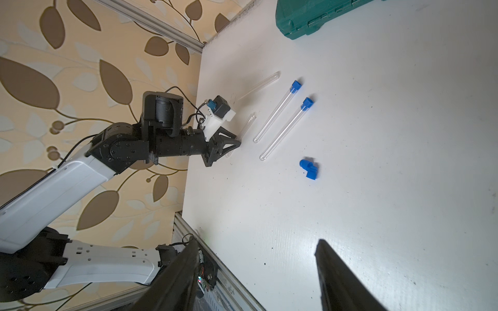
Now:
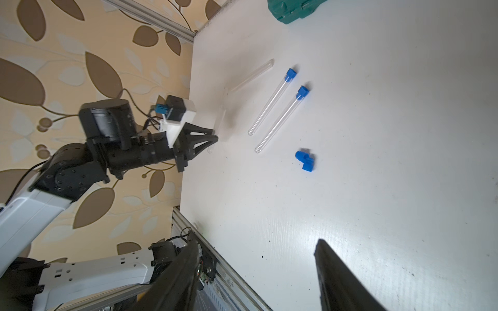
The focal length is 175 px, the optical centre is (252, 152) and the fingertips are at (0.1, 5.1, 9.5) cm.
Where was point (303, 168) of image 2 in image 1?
[307, 176]
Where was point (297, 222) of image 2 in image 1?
[300, 229]
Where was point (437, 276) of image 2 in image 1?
[438, 285]
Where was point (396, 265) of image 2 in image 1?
[398, 273]
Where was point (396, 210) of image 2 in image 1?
[398, 219]
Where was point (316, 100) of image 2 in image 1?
[320, 111]
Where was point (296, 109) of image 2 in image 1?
[301, 119]
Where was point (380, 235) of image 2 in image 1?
[382, 243]
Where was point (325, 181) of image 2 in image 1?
[328, 189]
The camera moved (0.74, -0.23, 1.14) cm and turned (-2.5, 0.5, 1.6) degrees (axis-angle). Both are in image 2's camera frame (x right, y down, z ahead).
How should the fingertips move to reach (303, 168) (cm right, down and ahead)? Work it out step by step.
Match in image 1: (307, 176)
Lens distortion: small
Without the rotation = (307, 176) rotated by (2.5, -0.5, -1.6) degrees = (306, 167)
Shift in x = 306 - 303 = 3 px, too small to triangulate
Depth ≈ 29.1 cm
Right of the camera ≈ 8.4 cm
Down from the camera ≈ 2.5 cm
Offset = (right, down, depth) - fingertips = (8.4, 2.5, 29.1) - (0.1, 5.1, 9.5) = (8.3, -2.6, 19.6) cm
Between the fingers? no
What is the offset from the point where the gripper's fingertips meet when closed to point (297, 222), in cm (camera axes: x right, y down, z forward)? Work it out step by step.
Match in image 1: (300, 229)
Lens distortion: small
Without the rotation = (300, 229) rotated by (2.5, -0.5, -1.6) degrees = (300, 219)
Shift in x = 300 - 297 = 3 px, too small to triangulate
Depth ≈ 30.6 cm
Right of the camera ≈ 7.8 cm
Down from the camera ≈ 11.4 cm
Offset = (right, down, depth) - fingertips = (7.8, 11.4, 30.6) - (0.1, 5.1, 9.5) = (7.7, 6.3, 21.1) cm
Between the fingers? no
